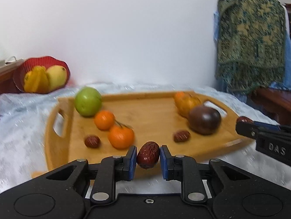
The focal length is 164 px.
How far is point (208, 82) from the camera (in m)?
0.846
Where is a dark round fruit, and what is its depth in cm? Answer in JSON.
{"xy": [204, 119], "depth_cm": 27.7}
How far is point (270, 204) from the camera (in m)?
0.044
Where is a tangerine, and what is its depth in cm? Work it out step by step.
Location: (120, 136)
Edges: (117, 149), (124, 126)
Size in the image = √((124 − 117)² + (149 − 126)²) = 24 px
Real size ≈ 3.6 cm
Depth = focal length × real size / size in the image = 164 × 3.6 / 24 = 24.6 cm
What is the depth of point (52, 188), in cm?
5.8
